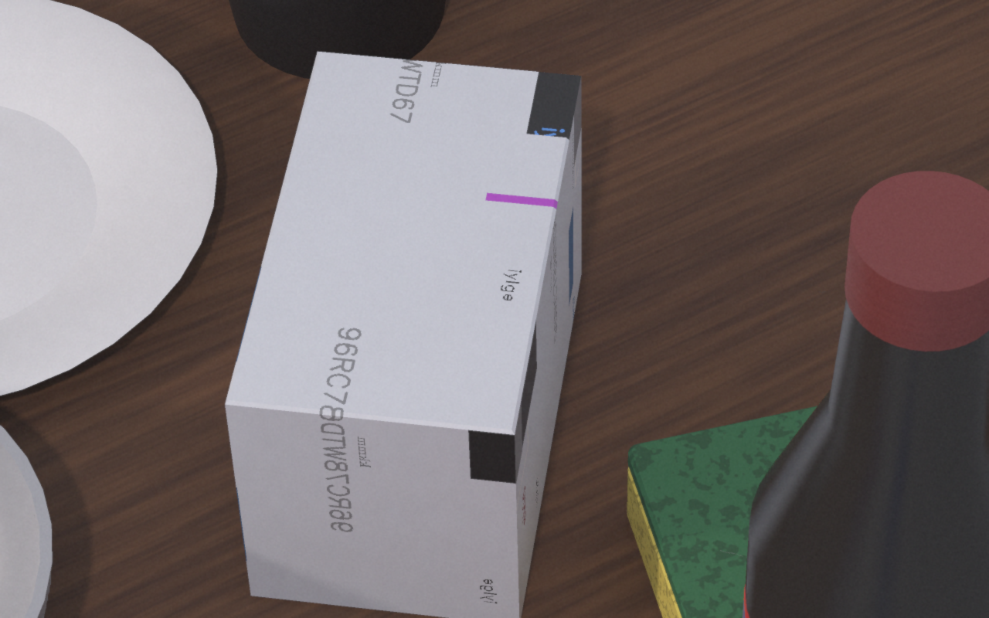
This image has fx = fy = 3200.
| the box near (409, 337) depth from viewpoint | 77.4cm |
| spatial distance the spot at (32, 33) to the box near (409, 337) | 22.1cm |
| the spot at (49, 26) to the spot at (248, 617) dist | 21.4cm |
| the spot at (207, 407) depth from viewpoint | 86.4cm |
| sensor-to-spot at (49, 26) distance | 94.2cm |
